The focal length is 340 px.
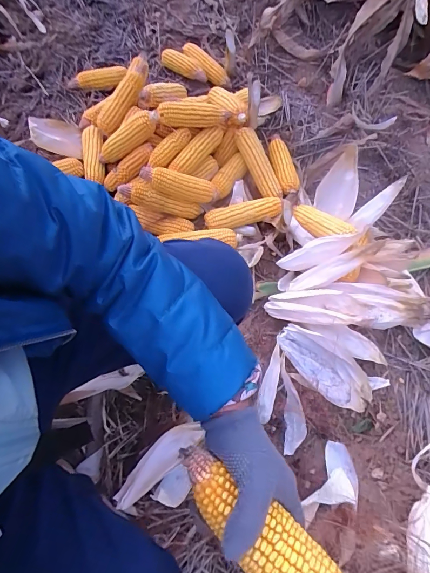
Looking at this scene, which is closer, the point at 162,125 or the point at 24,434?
the point at 24,434

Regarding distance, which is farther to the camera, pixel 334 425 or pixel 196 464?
pixel 334 425

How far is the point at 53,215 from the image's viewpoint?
0.25 m

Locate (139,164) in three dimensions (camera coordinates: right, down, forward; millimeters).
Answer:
(-194, -312, 878)

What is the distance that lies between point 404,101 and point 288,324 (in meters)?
0.77

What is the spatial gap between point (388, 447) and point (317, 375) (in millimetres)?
184

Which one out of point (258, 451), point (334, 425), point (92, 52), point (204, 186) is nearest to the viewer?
point (258, 451)

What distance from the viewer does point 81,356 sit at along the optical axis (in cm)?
46.6

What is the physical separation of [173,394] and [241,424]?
2.83 inches

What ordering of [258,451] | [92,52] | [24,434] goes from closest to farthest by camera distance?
[24,434]
[258,451]
[92,52]

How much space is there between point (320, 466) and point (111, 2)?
5.563 feet

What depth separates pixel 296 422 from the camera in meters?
0.66

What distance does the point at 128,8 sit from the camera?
131.7cm

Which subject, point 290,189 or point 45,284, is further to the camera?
point 290,189

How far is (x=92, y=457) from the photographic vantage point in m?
0.65

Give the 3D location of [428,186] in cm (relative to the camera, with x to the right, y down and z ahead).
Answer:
(54.3, -25.4, 87.4)

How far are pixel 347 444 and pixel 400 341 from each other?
0.849 feet

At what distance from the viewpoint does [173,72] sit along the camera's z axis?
1156mm

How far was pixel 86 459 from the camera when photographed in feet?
2.11

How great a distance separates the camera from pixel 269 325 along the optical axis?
777mm

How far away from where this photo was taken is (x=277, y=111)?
1030 millimetres

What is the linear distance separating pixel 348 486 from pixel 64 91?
48.95 inches

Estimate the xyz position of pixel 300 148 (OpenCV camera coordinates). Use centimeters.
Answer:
(24.0, -38.7, 96.2)
